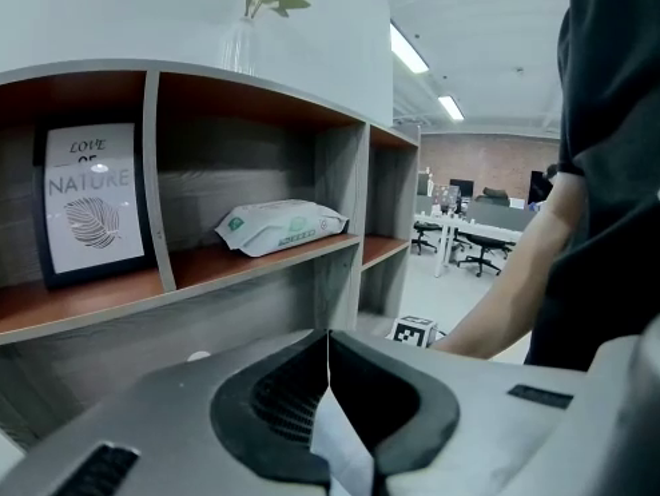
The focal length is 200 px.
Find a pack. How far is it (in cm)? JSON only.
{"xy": [281, 225], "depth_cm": 27.0}
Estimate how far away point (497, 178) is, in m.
3.680
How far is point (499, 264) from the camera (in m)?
2.777
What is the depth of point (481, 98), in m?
2.845
